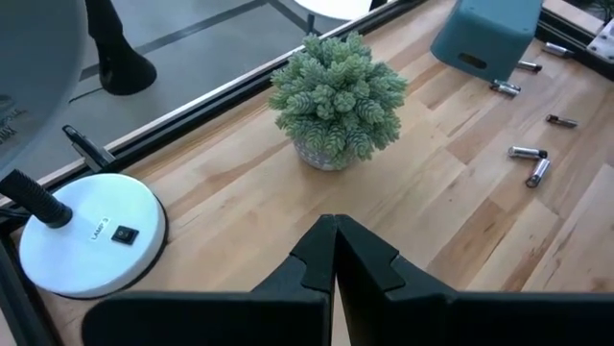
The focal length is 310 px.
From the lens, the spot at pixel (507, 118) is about 0.48 meters away.
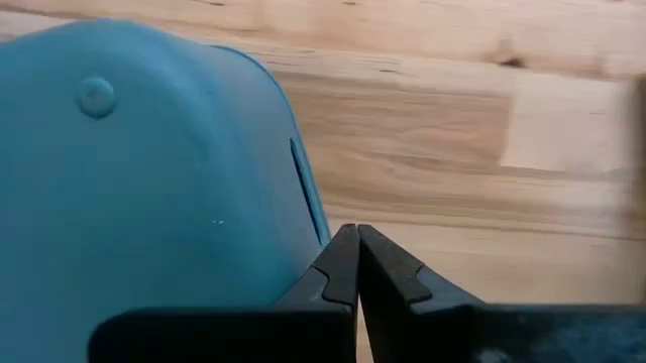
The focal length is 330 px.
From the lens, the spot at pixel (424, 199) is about 0.16 meters away.
